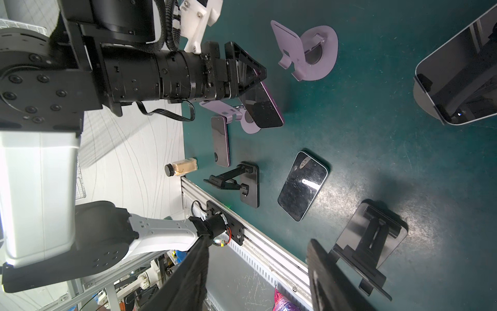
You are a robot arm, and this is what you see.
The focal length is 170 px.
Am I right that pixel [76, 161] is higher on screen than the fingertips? yes
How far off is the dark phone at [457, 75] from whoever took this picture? 171 millimetres
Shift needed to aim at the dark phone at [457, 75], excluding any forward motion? right 198 millimetres; up 74 millimetres
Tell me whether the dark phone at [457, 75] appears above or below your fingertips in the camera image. above
